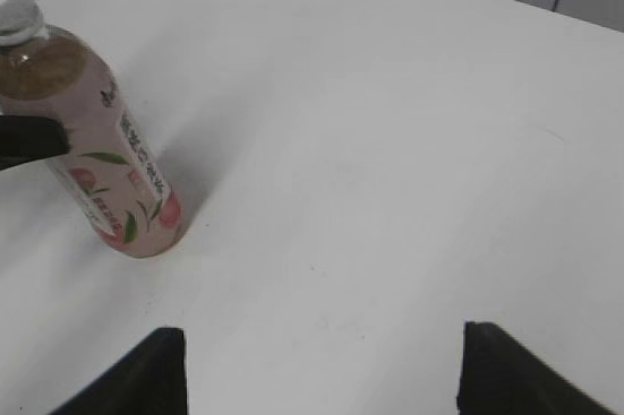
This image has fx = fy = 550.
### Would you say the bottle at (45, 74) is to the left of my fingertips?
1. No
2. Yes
2. Yes

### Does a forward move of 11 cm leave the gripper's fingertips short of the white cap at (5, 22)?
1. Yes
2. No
1. Yes

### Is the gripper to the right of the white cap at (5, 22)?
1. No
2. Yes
2. Yes

